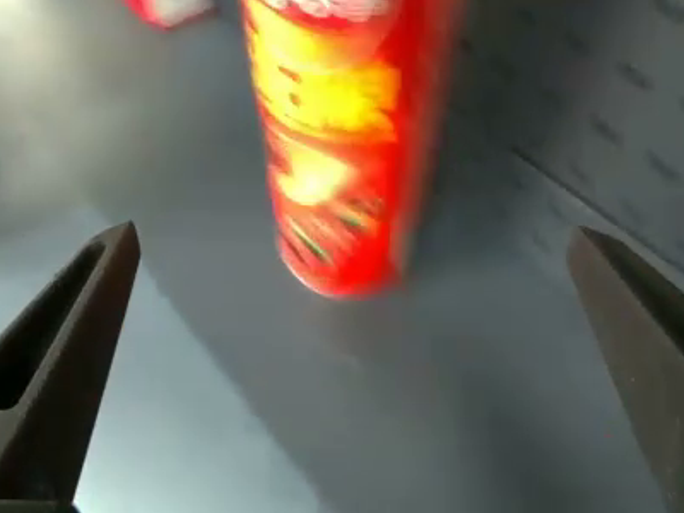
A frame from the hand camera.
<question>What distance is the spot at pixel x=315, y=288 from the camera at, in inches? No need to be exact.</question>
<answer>~12 in.</answer>
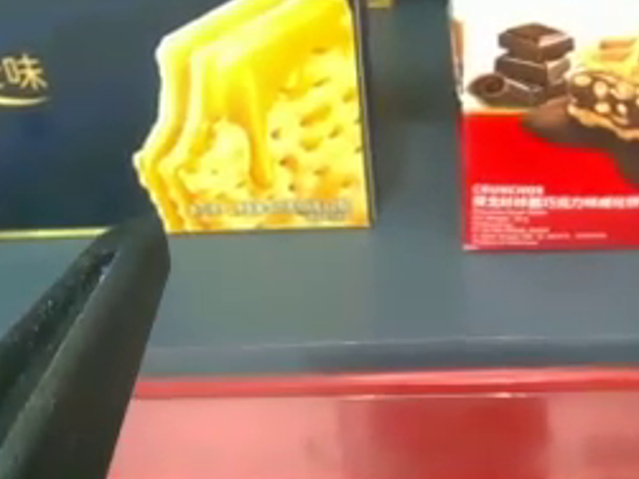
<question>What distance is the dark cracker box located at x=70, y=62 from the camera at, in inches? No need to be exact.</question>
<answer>~10 in.</answer>
